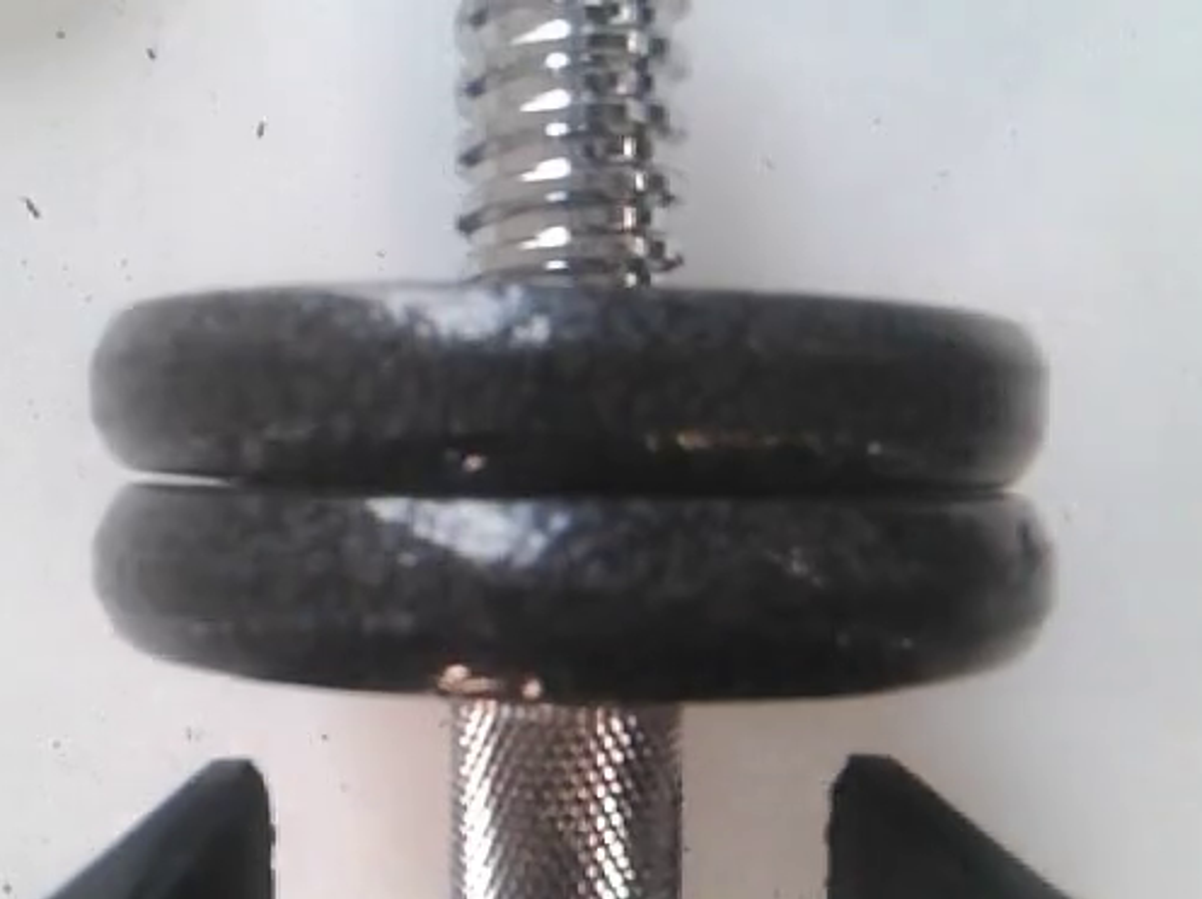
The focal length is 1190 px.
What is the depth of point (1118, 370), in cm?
16.9
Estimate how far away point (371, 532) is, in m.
0.083
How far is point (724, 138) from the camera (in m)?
0.168
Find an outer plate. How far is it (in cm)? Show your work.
Pixel: (499, 387)
Edge pixels: (569, 288), (569, 491)
Span in the image = 491 - 288 = 203 px
Actual span ≈ 1.4 cm
Distance = focal length * actual span / span in the image = 1190 * 1.4 / 203 = 8.2 cm
